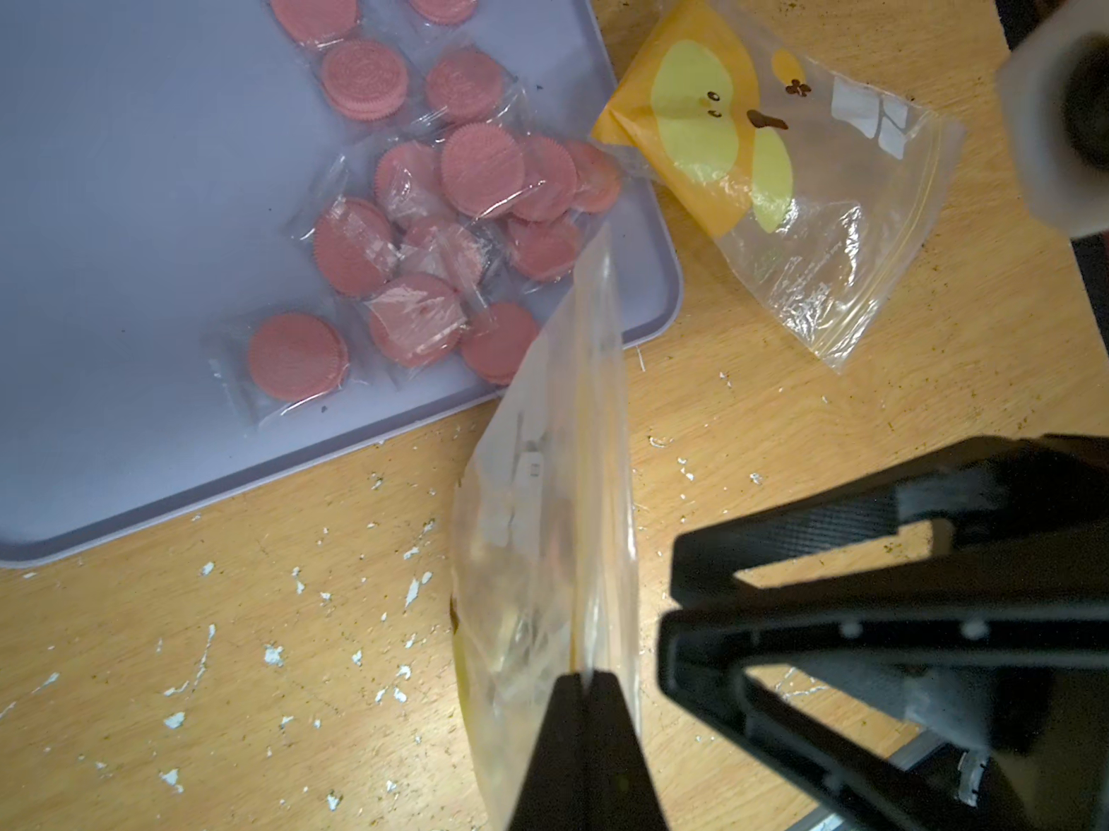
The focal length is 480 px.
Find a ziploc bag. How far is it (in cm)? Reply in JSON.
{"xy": [807, 166], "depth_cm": 26.0}
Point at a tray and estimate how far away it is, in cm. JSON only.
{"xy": [110, 145], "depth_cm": 23.4}
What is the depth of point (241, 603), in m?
0.24
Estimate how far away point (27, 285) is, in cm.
22.4
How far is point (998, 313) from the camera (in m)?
0.37
